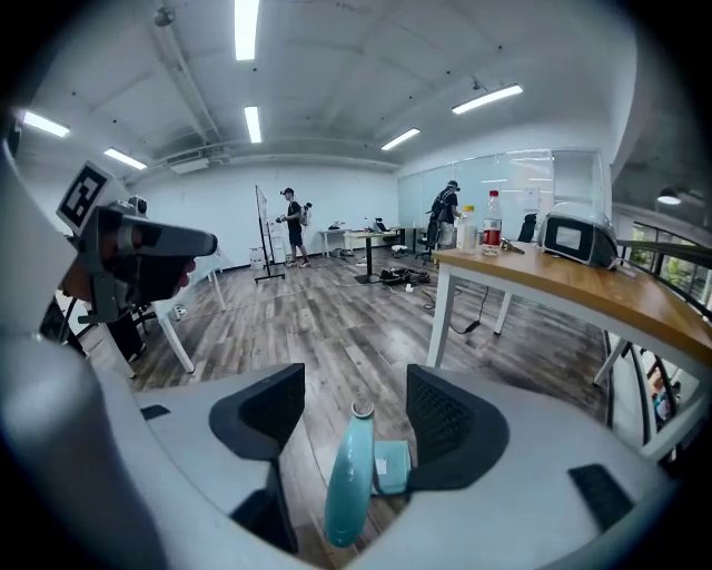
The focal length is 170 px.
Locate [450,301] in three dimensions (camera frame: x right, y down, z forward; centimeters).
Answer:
(37.0, 7.2, 60.4)

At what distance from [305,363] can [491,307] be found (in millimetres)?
1961

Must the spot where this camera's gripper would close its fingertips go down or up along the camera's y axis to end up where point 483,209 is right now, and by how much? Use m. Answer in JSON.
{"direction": "up", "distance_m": 1.654}

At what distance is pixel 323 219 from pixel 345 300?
3.550 m

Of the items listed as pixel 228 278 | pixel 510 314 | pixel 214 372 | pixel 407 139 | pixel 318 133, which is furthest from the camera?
pixel 407 139

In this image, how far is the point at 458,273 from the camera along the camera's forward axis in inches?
20.53

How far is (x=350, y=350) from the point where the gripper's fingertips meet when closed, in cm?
118.7

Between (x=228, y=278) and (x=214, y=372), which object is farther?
(x=228, y=278)

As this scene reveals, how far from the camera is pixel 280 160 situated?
3680 millimetres

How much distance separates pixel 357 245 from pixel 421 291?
369.5 centimetres

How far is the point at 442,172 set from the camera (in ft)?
12.053

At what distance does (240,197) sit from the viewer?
12.377 feet

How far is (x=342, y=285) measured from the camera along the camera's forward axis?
255.0 centimetres

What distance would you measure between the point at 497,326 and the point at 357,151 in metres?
5.431

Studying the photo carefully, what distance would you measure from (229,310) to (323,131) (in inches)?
197.66

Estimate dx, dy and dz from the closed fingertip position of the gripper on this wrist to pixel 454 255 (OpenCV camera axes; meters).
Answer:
(0.347, -0.147, 0.417)

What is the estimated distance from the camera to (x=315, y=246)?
4.912 m

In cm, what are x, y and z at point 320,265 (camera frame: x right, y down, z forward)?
(-80.7, -40.7, 388.2)

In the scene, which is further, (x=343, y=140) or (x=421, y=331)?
(x=343, y=140)

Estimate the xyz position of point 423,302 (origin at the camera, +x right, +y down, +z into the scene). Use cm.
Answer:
(78.4, 22.4, 185.0)

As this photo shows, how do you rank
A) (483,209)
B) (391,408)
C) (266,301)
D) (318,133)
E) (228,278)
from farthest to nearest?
1. (318,133)
2. (228,278)
3. (483,209)
4. (266,301)
5. (391,408)

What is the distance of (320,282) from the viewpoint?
2.737 m

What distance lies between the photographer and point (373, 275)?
9.209 ft

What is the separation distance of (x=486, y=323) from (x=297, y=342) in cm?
172.8

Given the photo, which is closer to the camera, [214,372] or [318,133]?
[214,372]

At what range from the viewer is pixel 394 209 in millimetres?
5592

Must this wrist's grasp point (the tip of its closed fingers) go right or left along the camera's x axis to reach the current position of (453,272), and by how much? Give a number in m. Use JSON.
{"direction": "right", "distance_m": 0.351}
